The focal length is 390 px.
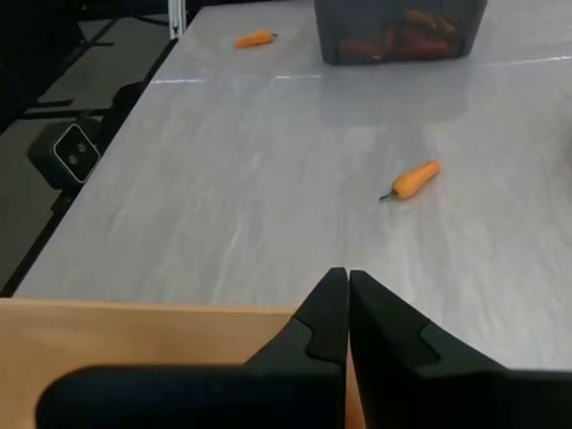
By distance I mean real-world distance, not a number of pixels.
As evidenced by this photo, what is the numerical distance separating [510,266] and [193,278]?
8.70 inches

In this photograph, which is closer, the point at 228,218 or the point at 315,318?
the point at 315,318

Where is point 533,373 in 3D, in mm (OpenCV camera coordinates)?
(23, 15, 34)

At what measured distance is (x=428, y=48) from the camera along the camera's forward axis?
0.44 m

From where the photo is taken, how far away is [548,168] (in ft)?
1.01

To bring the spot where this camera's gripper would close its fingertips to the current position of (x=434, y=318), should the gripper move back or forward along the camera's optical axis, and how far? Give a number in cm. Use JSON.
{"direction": "forward", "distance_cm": 12.8}

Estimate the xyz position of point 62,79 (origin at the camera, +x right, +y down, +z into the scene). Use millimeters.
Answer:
(-1383, -840, 2494)

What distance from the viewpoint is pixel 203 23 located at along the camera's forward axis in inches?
24.26

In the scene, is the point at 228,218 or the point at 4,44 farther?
the point at 4,44

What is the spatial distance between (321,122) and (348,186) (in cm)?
9.9

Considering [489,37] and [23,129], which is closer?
[489,37]

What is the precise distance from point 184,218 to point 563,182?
308 millimetres

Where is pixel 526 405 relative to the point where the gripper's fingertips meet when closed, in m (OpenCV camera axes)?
(0.004, -0.001, -0.074)

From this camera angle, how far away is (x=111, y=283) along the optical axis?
0.951 feet

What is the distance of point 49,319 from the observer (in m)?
0.19

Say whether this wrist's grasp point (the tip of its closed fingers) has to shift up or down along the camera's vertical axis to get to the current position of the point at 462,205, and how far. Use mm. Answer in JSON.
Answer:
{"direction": "up", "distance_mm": 26}

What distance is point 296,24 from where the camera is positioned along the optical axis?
568 millimetres

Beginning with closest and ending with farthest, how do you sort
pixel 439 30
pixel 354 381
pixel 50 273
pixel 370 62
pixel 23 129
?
pixel 354 381, pixel 50 273, pixel 439 30, pixel 370 62, pixel 23 129

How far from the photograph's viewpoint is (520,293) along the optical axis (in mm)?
238

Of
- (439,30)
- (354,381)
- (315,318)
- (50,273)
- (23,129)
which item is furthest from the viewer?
(23,129)

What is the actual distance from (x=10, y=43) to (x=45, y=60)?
23.3cm

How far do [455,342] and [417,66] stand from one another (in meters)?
0.45

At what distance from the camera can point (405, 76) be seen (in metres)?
0.43

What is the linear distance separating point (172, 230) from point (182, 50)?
33.9 cm

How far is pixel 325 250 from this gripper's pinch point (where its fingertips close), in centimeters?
17.6

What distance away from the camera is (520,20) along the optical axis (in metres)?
0.49

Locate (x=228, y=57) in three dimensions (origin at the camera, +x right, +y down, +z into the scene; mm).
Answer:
(-76, -207, 519)
